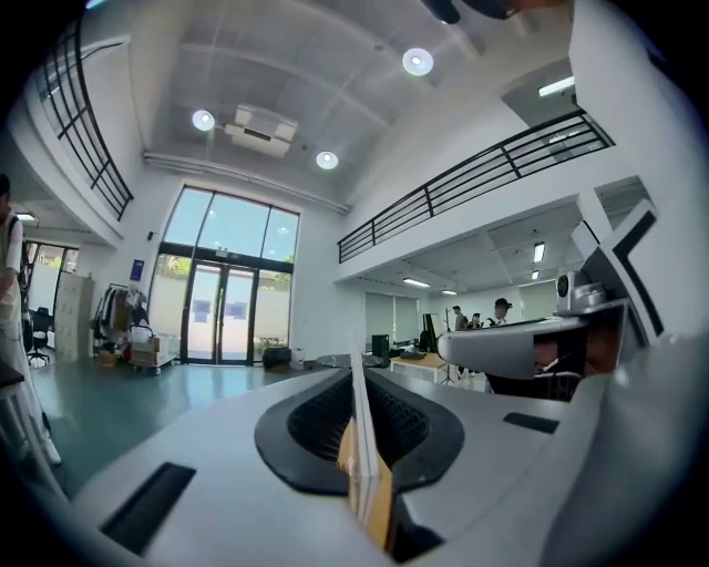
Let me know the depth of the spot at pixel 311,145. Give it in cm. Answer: 350.8 cm or so.
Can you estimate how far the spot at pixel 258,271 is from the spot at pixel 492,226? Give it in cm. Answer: Around 457.4 cm, point to point.
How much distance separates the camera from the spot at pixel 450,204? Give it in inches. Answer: About 90.5 in.
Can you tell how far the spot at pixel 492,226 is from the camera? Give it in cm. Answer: 170.7 cm from the camera.
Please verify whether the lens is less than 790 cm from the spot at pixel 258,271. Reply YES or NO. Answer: YES
